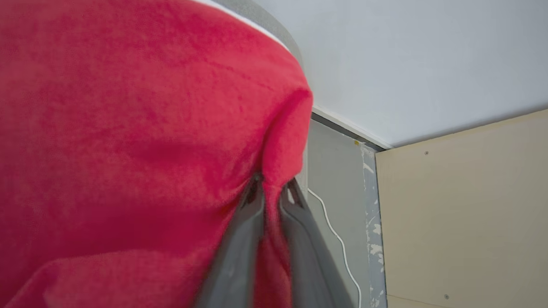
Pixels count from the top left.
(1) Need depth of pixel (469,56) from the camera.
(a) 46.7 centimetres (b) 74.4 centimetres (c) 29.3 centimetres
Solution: a
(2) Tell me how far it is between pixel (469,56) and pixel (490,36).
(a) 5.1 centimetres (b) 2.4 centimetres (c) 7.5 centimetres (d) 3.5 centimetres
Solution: a
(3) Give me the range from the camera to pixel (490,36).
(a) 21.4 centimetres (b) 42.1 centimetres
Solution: b
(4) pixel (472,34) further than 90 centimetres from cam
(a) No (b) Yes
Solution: a
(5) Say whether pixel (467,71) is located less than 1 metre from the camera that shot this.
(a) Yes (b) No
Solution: a
